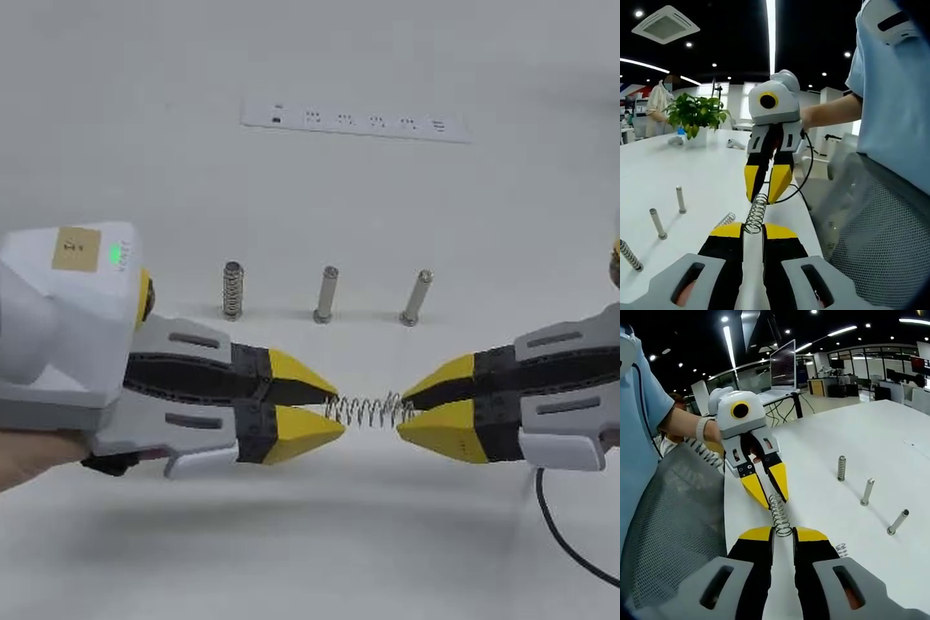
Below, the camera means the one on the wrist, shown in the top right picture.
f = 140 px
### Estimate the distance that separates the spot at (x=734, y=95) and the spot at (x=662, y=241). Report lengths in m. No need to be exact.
Just about 5.82 m.

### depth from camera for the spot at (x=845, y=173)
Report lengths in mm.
Somewhere near 259 mm.

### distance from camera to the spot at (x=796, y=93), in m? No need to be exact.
I'd say 0.20 m.

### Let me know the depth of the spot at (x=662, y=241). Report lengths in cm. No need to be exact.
Around 12 cm.

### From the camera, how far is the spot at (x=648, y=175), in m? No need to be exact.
That's 0.29 m.

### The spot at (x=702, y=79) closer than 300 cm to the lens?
Nope

